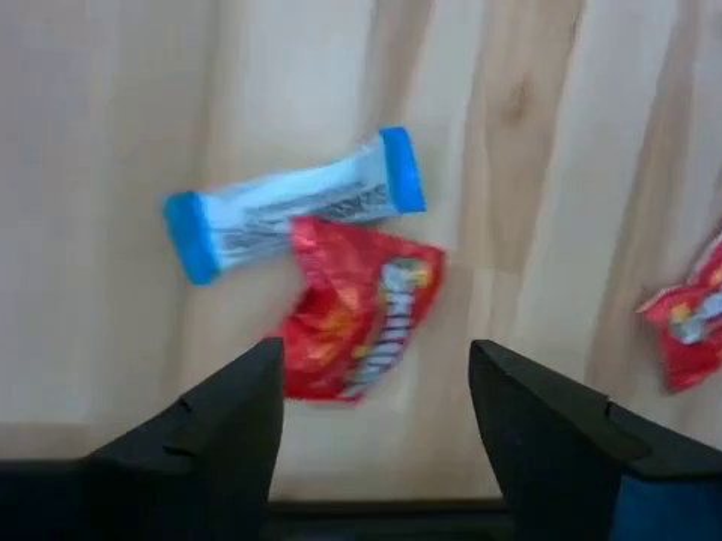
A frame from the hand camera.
Question: Tell me the distance from the viewpoint to the spot at (297, 308).
Answer: 18.1 centimetres

Question: Need depth of the spot at (253, 371) from the camera.
Answer: 8.5 centimetres

Question: Figure out whether the spot at (271, 465) or the spot at (459, 513) is nearer the camera.
Answer: The spot at (271, 465)

Question: what depth is the spot at (644, 110) at
Answer: 21.7 centimetres

